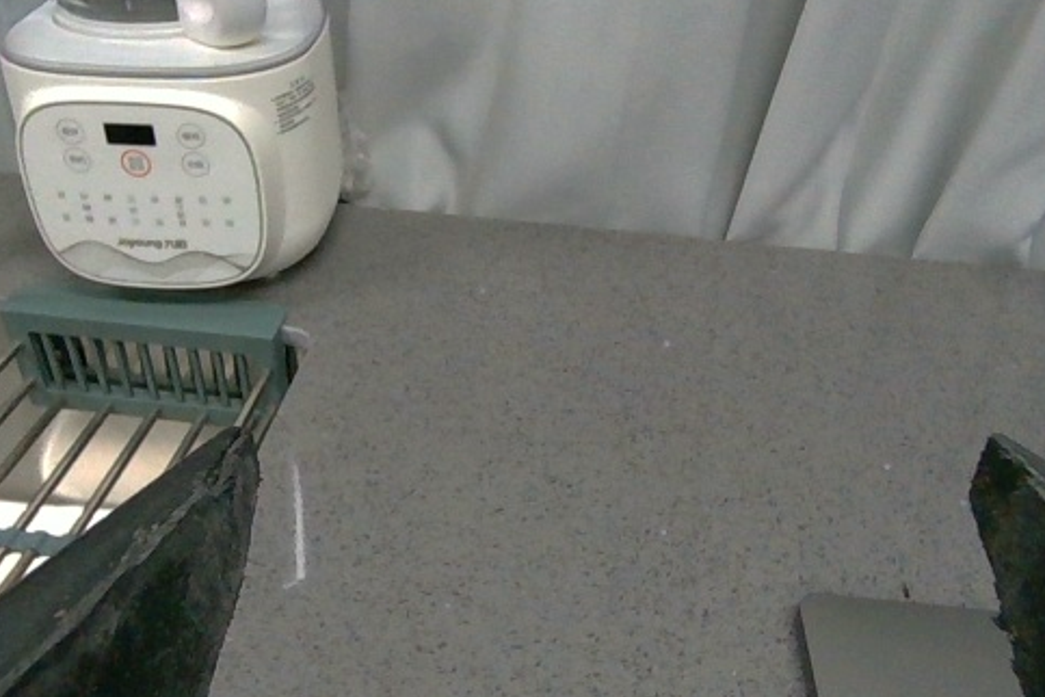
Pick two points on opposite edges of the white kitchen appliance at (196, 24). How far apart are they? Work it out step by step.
Physical size ≈ 20.2 cm
Opposite edges: (1, 59), (320, 2)
Apparent size = √((320 − 1)² + (59 − 2)²) = 324 px
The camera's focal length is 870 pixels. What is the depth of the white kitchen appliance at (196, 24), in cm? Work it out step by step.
Distance = focal length × physical size ÷ apparent size = 870 × 20.2 ÷ 324 = 54.2 cm
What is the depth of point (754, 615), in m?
0.42
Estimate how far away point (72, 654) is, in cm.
6.5
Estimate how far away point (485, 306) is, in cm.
62.2
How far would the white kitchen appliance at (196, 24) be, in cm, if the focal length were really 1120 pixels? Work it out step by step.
Distance = focal length × physical size ÷ apparent size = 1120 × 20.2 ÷ 324 = 69.8 cm
